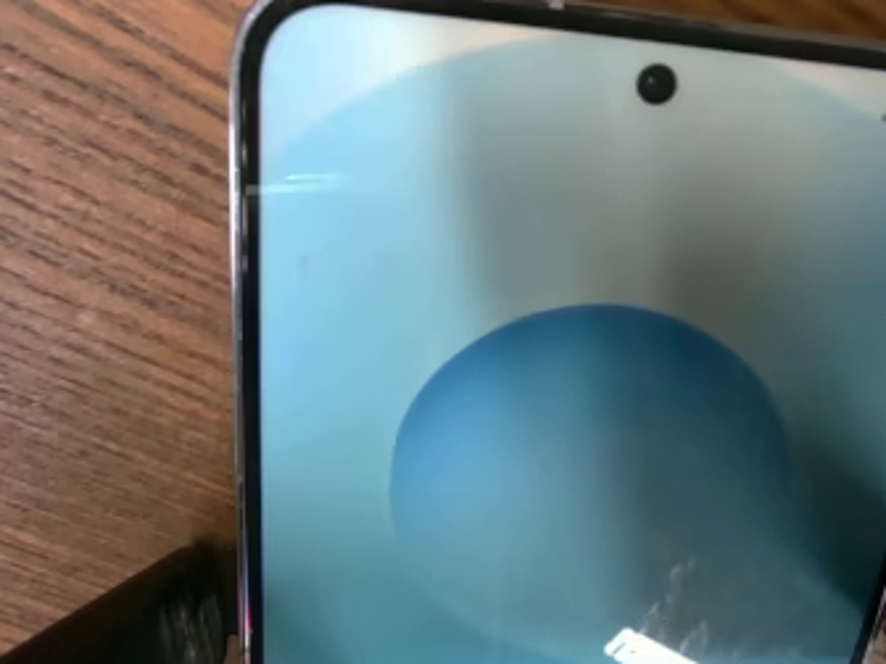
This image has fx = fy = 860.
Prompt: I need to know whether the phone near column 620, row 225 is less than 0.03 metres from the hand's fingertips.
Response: no

